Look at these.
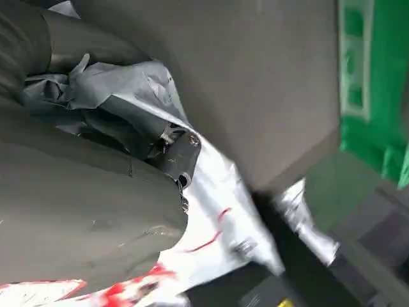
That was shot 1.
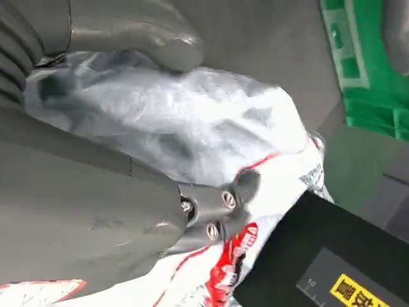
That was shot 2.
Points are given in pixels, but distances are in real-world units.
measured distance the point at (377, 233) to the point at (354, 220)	0.02 meters
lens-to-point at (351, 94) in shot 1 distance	0.32 meters
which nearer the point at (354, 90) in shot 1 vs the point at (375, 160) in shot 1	The point at (354, 90) in shot 1
